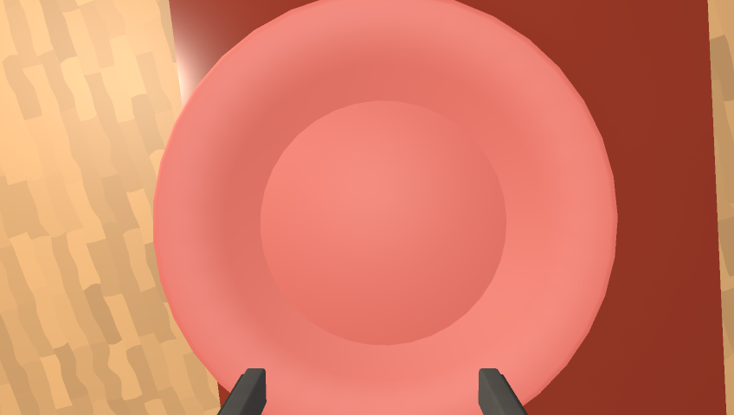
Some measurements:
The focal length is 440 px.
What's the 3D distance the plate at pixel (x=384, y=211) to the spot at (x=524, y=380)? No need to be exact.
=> 120 millimeters
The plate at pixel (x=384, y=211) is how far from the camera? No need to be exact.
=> 252 millimeters
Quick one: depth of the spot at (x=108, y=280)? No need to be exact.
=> 261 millimeters
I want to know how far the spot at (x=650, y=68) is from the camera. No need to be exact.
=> 250 millimeters
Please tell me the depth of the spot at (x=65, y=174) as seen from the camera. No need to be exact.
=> 257 millimeters
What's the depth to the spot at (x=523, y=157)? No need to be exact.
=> 245 millimeters
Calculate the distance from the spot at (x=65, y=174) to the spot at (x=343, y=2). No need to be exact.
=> 187 millimeters
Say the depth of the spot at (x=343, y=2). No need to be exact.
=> 225 millimeters
